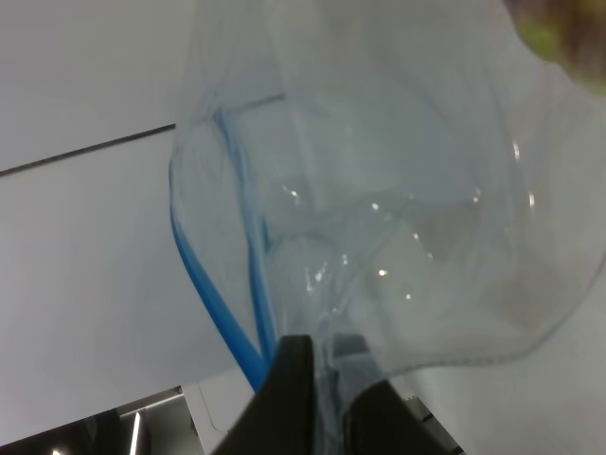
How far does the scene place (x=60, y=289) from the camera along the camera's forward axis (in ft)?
1.882

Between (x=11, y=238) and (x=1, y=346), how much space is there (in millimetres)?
122

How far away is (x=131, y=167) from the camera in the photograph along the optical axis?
537 mm

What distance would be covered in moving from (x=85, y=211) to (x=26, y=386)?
212 millimetres

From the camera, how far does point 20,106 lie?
1.629 ft

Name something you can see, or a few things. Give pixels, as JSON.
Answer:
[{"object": "blue zipper strip", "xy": [214, 302]}]

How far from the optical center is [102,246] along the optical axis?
0.563m

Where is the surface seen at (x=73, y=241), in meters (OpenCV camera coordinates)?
(-0.221, 0.012, 0.555)

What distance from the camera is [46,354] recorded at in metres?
0.602

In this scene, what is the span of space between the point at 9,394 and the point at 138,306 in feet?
0.555

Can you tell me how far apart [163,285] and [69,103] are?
0.649 ft

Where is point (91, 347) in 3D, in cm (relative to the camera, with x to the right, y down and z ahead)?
(-22.3, 12.4, 60.8)

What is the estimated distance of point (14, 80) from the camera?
19.05 inches

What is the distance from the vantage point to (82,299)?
0.583m

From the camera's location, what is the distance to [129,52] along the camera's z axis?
0.489 metres
